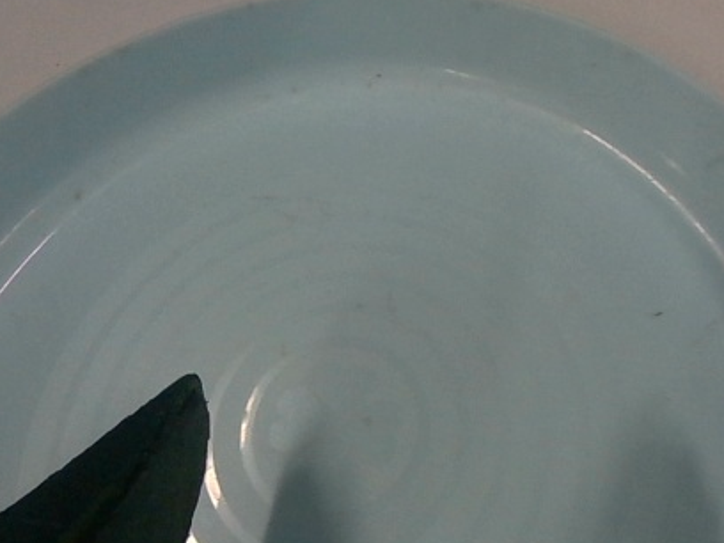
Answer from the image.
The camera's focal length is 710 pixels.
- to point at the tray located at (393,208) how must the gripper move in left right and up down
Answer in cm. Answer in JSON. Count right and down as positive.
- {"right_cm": -1.9, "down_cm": -0.3}
